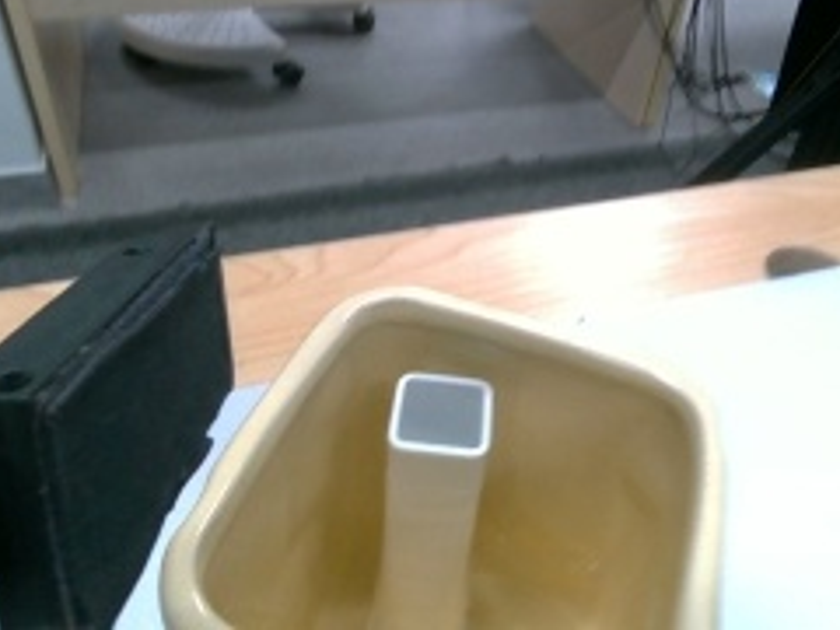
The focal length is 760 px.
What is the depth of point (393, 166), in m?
1.518
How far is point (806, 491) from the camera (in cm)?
26.0
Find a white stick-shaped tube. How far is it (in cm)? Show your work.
Pixel: (442, 404)
Endpoints: (386, 500), (473, 507)
Apparent span = √((473 − 386)² + (507 − 500)²) = 87 px
Physical span ≈ 1.8 cm
Depth = focal length × physical span ÷ apparent span = 760 × 1.8 ÷ 87 = 15.7 cm
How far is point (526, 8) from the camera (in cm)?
214.9
